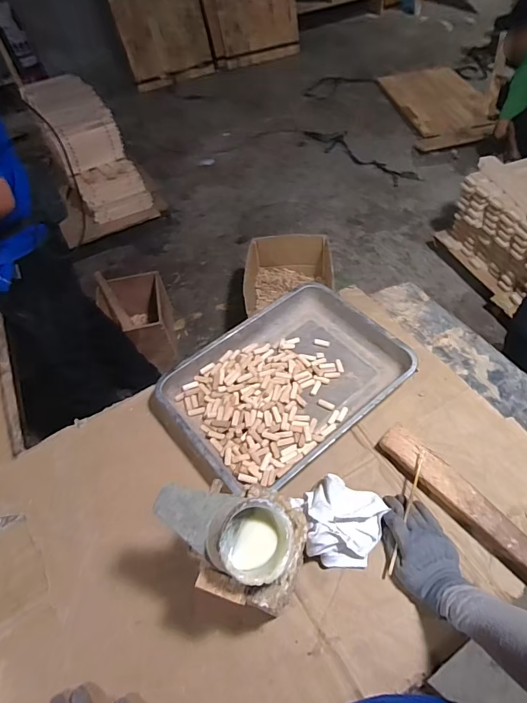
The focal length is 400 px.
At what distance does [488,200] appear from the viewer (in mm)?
1552

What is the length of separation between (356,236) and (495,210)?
716 mm

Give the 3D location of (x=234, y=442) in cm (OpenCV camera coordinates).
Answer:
(-4.7, 15.0, 65.9)

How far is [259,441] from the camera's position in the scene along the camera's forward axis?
658mm

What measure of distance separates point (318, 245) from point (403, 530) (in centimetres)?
146.3

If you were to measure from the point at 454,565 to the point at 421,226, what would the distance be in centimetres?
196.9

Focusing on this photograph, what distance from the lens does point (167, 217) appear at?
222.5 centimetres

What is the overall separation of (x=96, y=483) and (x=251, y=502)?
1.114ft

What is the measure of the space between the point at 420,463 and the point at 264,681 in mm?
359

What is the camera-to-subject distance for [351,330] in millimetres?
790

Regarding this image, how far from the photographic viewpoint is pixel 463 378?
2.324 ft

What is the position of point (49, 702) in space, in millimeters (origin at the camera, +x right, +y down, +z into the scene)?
(-263, 433, 486)

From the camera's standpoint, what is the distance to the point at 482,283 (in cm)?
176.1

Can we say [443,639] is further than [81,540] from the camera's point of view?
No

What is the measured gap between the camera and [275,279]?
71.82 inches

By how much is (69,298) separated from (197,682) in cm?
89.4

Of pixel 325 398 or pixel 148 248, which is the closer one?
pixel 325 398

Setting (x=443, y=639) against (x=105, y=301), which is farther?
(x=105, y=301)

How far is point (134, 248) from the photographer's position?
2166mm

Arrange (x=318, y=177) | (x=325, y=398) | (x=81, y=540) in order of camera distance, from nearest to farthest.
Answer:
(x=81, y=540) → (x=325, y=398) → (x=318, y=177)

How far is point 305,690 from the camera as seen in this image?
46.3 cm

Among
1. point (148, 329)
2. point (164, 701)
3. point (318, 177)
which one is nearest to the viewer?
point (164, 701)

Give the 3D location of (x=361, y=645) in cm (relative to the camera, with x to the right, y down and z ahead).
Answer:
(12.6, 37.8, 48.4)
